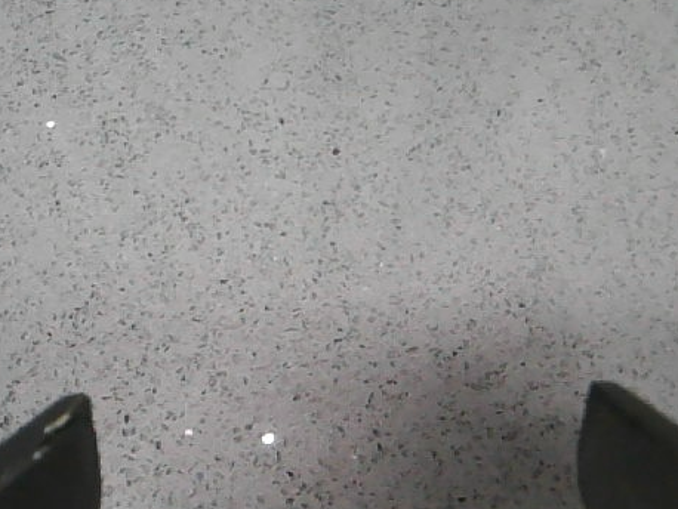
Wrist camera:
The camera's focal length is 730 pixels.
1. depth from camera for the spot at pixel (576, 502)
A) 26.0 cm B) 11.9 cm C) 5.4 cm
A)
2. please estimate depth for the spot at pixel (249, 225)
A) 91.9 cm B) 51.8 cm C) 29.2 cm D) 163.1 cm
C)
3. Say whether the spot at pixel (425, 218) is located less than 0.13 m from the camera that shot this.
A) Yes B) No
B)
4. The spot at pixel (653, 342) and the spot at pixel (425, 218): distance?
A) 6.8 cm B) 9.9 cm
B)
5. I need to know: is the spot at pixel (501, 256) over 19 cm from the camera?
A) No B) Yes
B)
